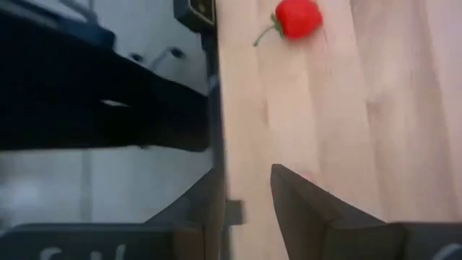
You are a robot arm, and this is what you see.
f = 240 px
estimated depth of the small red fruit = 21.6cm.
planar gripper move to the small red fruit = Right by 5.3cm and up by 7.8cm.
